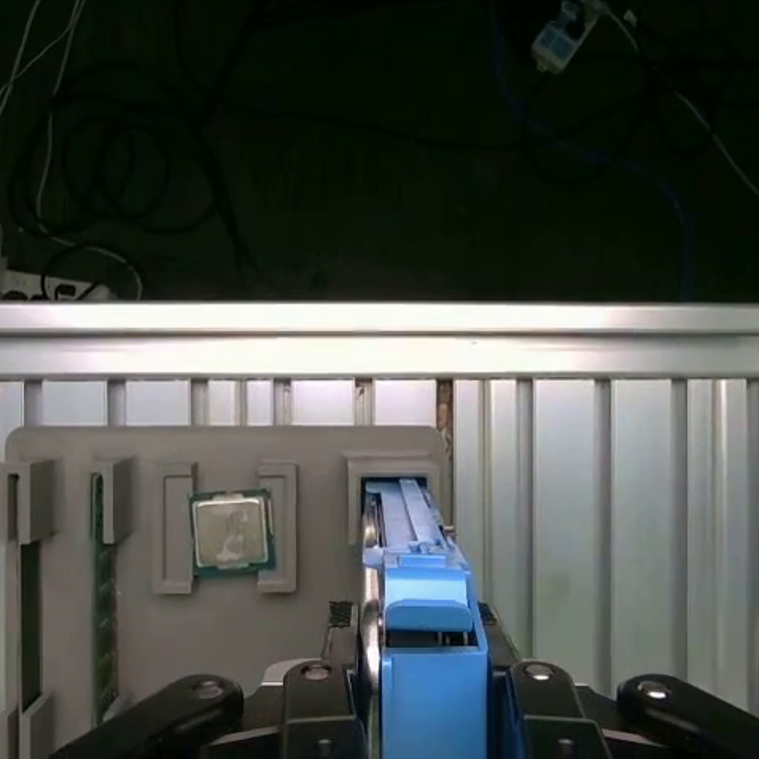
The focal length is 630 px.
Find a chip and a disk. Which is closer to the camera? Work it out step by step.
Chip: at (234, 529), depth ~ 28.5 cm
Disk: at (427, 657), depth ~ 11.7 cm
Depths: 11.7 < 28.5
Answer: disk
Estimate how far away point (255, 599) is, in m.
0.296
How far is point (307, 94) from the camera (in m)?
1.132
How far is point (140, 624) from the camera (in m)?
0.294
